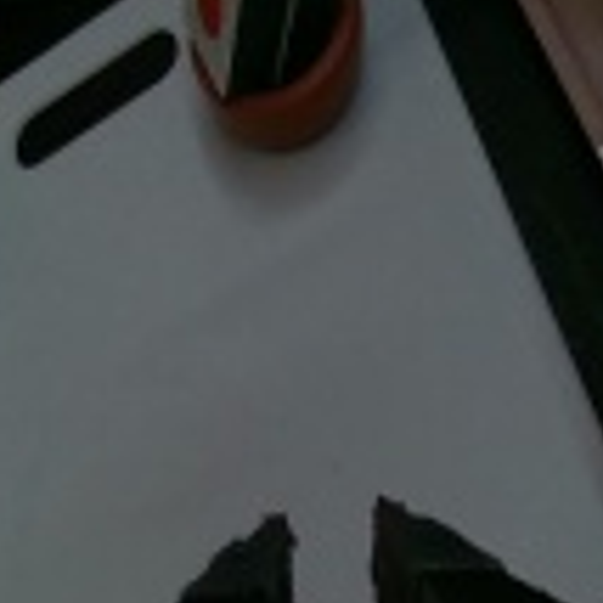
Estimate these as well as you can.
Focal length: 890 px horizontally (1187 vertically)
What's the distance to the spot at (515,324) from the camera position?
29.5 centimetres

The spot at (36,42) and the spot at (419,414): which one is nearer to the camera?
the spot at (419,414)

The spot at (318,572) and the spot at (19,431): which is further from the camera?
the spot at (19,431)

